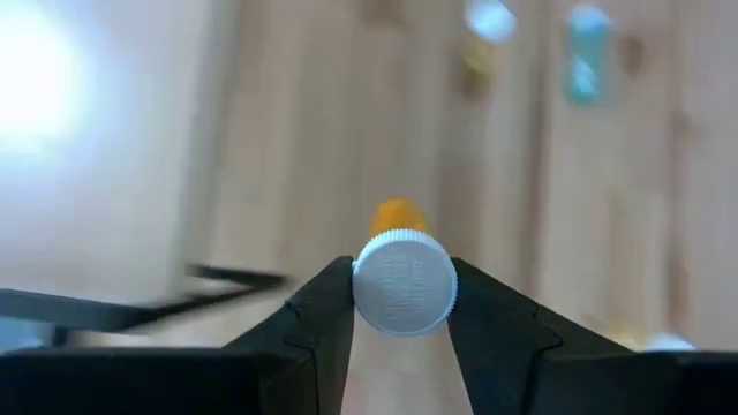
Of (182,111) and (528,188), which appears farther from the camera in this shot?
(182,111)

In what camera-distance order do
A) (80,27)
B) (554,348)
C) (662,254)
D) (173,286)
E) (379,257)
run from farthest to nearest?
(80,27)
(173,286)
(662,254)
(379,257)
(554,348)

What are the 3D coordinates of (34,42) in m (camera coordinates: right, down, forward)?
(-0.363, -0.181, 0.398)

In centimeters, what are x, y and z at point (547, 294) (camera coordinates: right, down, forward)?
(13.5, 6.5, 28.6)

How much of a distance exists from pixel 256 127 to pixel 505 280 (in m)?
0.26

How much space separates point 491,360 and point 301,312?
1.55 inches

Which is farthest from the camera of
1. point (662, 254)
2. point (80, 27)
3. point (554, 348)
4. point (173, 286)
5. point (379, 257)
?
point (80, 27)

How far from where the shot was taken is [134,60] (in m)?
0.38

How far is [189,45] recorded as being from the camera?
0.37 meters

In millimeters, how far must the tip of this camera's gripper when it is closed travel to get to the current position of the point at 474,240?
204

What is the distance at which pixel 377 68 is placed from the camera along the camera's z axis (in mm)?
333

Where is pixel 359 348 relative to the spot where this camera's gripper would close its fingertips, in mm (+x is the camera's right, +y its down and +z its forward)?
(-20, 94, 194)

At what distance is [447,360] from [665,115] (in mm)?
255

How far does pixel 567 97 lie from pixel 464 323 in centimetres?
28.1

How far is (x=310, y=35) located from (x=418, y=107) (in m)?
0.13

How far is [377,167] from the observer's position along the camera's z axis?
1.053ft

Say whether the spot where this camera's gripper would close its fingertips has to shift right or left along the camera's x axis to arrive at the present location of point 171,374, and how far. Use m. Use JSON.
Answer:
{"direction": "left", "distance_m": 0.029}

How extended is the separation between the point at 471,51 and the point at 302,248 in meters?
0.22

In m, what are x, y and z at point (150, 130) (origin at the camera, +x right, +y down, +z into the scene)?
(-0.216, -0.078, 0.362)

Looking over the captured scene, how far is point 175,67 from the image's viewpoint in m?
0.37

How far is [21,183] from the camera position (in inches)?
14.79

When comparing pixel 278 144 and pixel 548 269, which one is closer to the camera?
pixel 548 269

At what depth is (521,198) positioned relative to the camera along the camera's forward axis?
298 millimetres

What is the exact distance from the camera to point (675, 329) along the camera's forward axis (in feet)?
0.88

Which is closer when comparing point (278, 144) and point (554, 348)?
point (554, 348)

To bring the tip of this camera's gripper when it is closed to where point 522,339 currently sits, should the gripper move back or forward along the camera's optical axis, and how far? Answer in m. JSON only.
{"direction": "back", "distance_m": 0.045}

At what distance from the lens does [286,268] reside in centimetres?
32.2
